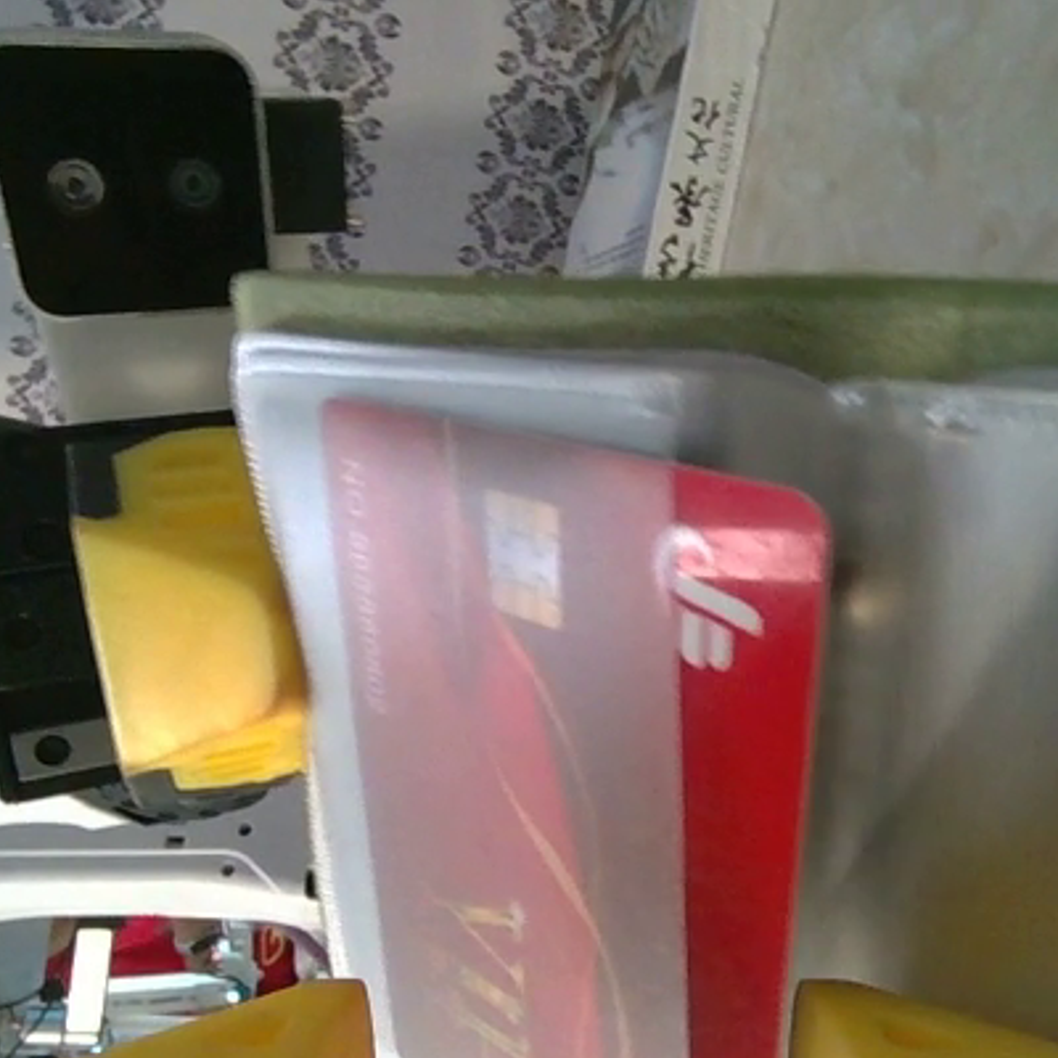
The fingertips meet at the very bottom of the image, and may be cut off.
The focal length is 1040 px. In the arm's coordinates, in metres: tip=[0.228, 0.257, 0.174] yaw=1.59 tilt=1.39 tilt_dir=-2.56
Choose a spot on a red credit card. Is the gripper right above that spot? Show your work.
Red credit card: pixel (577, 839)
Spot straight below the gripper: (725, 1041)
Gap right in the image ≈ 0.005 m (as if seen from straight overhead; perspective puts the point's pixel left of the landing spot)
Gap up in the image ≈ 0.016 m
Image right, in the arm's axes = (cos(yaw), sin(yaw)) = (cos(1.59), sin(1.59)) = (-0.019, 1.000)
Image up, in the arm's axes = (-sin(yaw), cos(yaw)) = (-1.000, -0.019)
Move = gap right × image right + gap up × image up = 0.005 × (-0.019, 1.000) + 0.016 × (-1.000, -0.019) = (-0.016, 0.005) m
Goal = tip + move = (0.228, 0.257) + (-0.016, 0.005) = (0.212, 0.262) m
Length of the move = √((-0.016)² + 0.005²) = 0.017 m
Lined up (within 0.02 m)? 0.017 < 0.02, so yes
